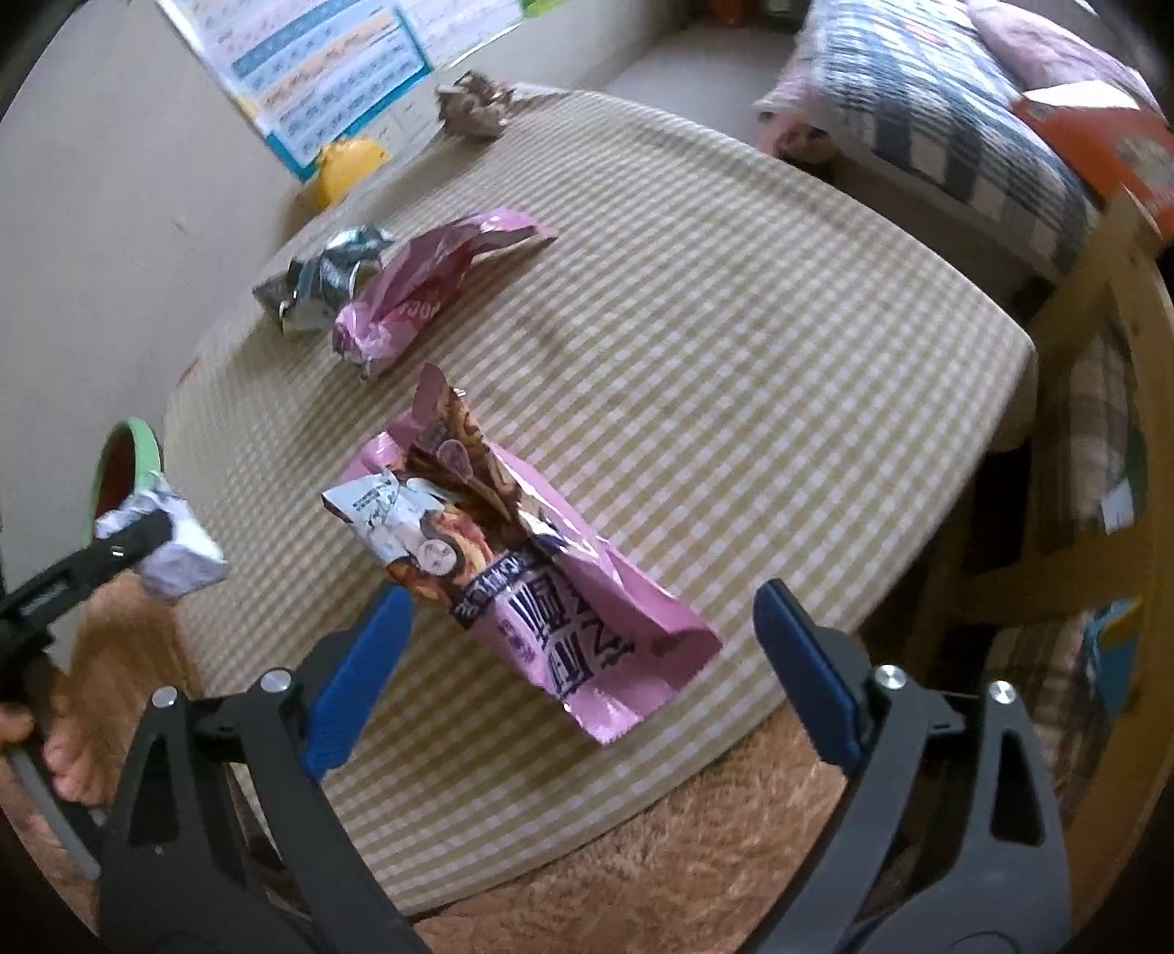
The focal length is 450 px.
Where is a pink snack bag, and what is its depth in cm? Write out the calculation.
Position in the image: (458, 518)
Endpoints: (461, 625), (573, 508)
Apparent span = sqrt((573 - 461)**2 + (625 - 508)**2) = 162 px
Real span ~ 5.2 cm
Distance from the camera = focal length * real span / apparent span = 450 * 5.2 / 162 = 14.4 cm
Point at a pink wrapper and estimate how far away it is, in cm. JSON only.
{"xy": [417, 282], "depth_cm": 22.4}
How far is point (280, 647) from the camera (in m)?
0.193
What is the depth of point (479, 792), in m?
0.147
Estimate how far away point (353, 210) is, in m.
0.333
